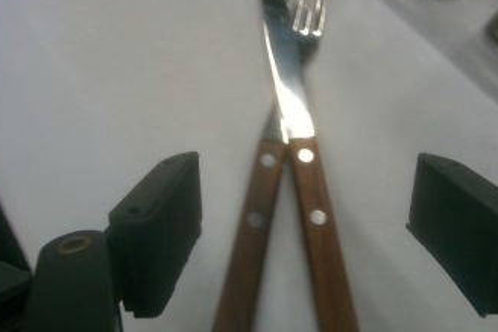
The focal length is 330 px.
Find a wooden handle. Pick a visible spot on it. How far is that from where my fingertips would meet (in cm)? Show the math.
Where the fingertips would meet: at (301, 175), depth ≈ 11.2 cm
Wooden handle: at (237, 305), depth ≈ 12.9 cm
Forward = object depth − fingertip depth = 12.9 − 11.2 = 1.7 cm
Right of the fingertips ≈ -2.4 cm
Down from the fingertips ≈ 5.2 cm
Straight-line distance = √(forward² + right² + down²) = √(1.7² + (-2.4)² + 5.2²) = 6.0 cm
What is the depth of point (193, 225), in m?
0.096
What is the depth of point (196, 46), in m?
0.180
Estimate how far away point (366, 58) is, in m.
0.171
